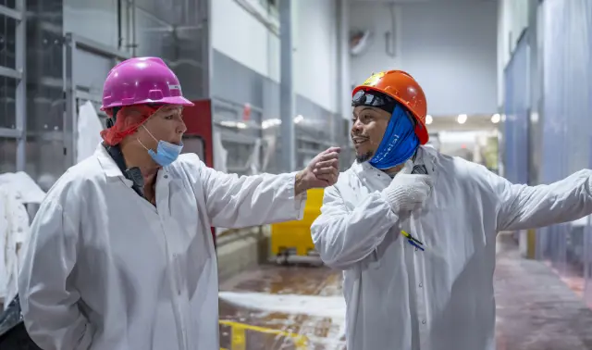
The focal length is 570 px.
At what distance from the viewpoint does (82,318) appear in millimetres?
1693

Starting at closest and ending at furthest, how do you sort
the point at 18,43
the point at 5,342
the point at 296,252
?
the point at 5,342, the point at 18,43, the point at 296,252

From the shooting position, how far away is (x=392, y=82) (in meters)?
1.87

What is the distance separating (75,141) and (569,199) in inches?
142

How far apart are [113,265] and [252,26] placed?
631 cm

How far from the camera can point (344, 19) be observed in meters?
11.9

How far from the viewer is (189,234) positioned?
70.3 inches

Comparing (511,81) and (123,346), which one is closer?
(123,346)

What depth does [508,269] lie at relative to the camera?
7203 mm

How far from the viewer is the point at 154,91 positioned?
1761 millimetres

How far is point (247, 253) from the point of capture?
7207 mm

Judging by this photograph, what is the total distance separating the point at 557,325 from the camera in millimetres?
4570

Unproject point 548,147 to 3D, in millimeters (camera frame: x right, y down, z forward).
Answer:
(3111, -337, 6988)

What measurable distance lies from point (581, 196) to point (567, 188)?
0.05 m

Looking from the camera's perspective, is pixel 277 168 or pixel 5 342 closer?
pixel 5 342

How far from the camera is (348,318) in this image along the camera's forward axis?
190 centimetres

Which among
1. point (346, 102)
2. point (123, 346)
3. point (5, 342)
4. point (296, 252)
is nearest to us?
point (123, 346)

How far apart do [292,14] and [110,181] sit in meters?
7.38

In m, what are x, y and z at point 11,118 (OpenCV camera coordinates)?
(-2.07, -0.41, 4.11)

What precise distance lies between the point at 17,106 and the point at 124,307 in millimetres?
3016

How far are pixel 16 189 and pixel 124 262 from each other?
270 centimetres

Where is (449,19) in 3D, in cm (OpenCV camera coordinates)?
(319, -323, 1181)

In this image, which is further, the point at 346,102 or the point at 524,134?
the point at 346,102
